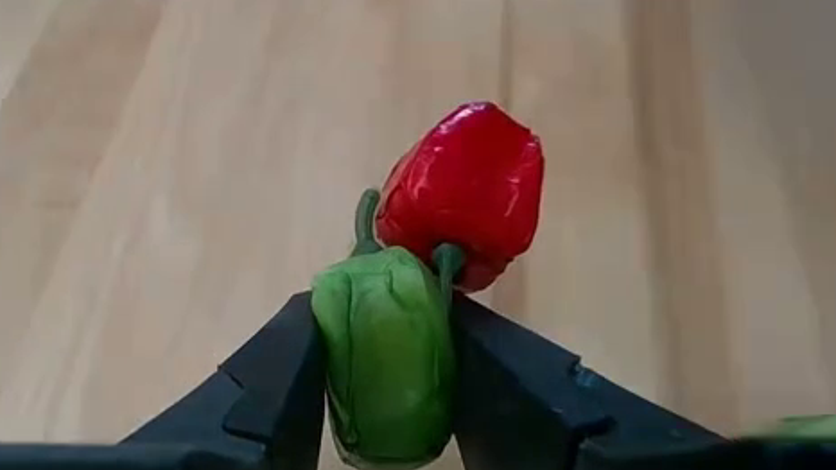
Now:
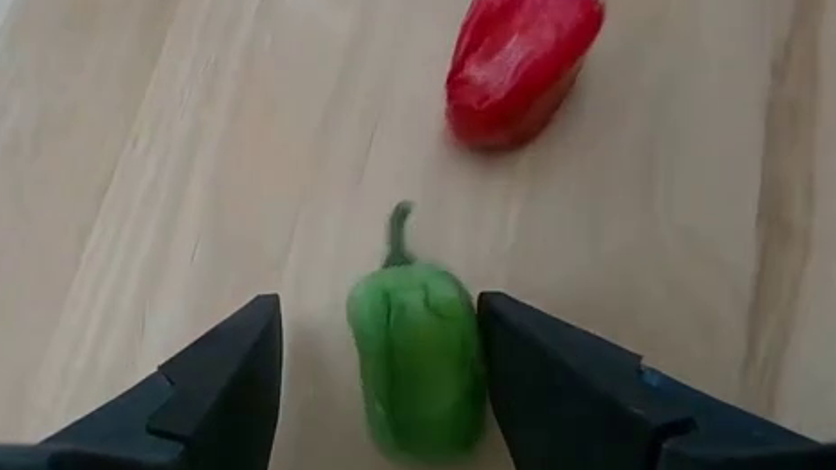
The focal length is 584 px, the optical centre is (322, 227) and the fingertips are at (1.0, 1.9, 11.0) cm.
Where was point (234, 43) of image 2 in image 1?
[107, 274]
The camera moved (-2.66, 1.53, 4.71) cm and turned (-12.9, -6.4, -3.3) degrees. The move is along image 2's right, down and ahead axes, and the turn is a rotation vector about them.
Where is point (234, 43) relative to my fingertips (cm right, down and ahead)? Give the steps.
Match in image 1: (107, 274)
Lens distortion: small
With the camera's turn undone = (107, 274) rotated by (12.9, 6.4, 3.3) degrees = (178, 132)
Parallax in y = 132 - 43 = 89 px
Pixels from centre = 132 - 227 = -95 px
Depth = (focal length · move down - pixels from centre · move ahead) / parallax = (584 · 1.53 - (-95) · 4.71) / 89 = (893.52 - (-447.45)) / 89 = 1340.97 / 89 = 15.1 cm
Right of the camera = (x - centre x) · depth / focal length = (234 - 322) · 15.1 / 584 = -2.3 cm
Down from the camera = (y - centre y) · depth / focal length = (43 - 227) · 15.1 / 584 = -4.8 cm
Offset = (right, down, depth) - fingertips = (-2.3, -4.8, 15.1) - (1.0, 1.9, 11.0) = (-3.3, -6.7, 4.1) cm
If I closed now, would that point be between the fingertips? no
